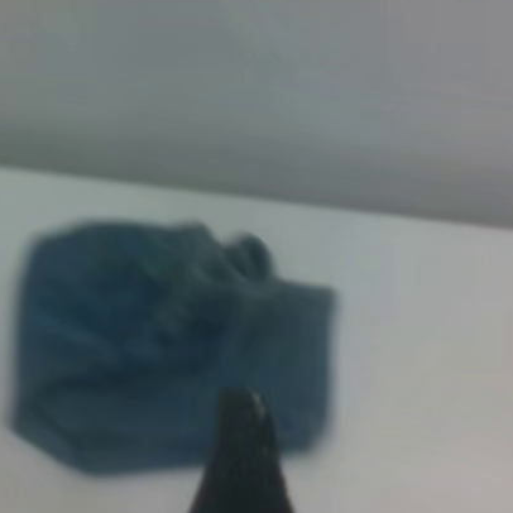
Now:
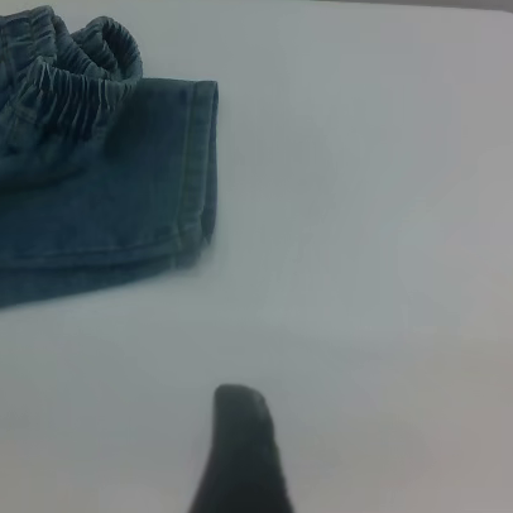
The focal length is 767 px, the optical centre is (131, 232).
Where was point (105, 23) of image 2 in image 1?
[250, 240]
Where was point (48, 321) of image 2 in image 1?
[187, 490]
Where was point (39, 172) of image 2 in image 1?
[186, 359]
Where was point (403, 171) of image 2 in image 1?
[503, 385]
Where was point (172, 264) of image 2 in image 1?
[295, 451]
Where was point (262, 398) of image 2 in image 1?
out of view
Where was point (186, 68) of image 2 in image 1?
[309, 273]
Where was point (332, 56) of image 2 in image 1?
[440, 272]
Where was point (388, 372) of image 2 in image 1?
out of view
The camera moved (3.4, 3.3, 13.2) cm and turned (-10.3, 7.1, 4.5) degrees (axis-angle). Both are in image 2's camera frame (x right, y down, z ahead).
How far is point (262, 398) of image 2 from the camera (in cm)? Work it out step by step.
Match in image 1: out of view, so can't triangulate
Estimated depth ≈ 49.0 cm
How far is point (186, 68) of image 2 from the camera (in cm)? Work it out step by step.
Match in image 1: (309, 273)
Lens distortion: small
Without the rotation = (309, 273) rotated by (10.3, -7.1, -4.5) degrees = (209, 125)
Shift in y = 125 - 68 = 57 px
Pixels from centre = 125 - 232 = -107 px
Depth = (focal length · move down - pixels from centre · move ahead) / shift = (767 · 3.3 - (-107) · 13.2) / 57 = (2531.1 - (-1412.4)) / 57 = 3943.5 / 57 = 69.2 cm
